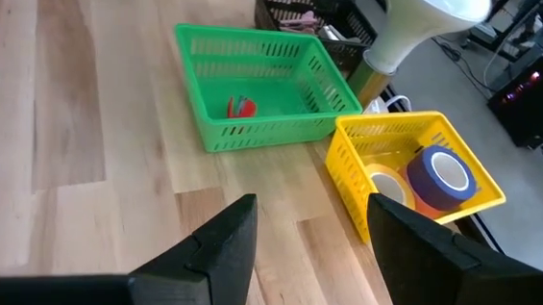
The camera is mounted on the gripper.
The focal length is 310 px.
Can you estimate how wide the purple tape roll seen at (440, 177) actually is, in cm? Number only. 5.8
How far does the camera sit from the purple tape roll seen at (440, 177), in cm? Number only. 28.5
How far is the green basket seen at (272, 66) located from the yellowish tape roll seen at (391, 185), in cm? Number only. 17.5
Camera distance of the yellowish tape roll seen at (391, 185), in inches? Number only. 11.5
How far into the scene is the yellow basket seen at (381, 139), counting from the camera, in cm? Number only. 32.7
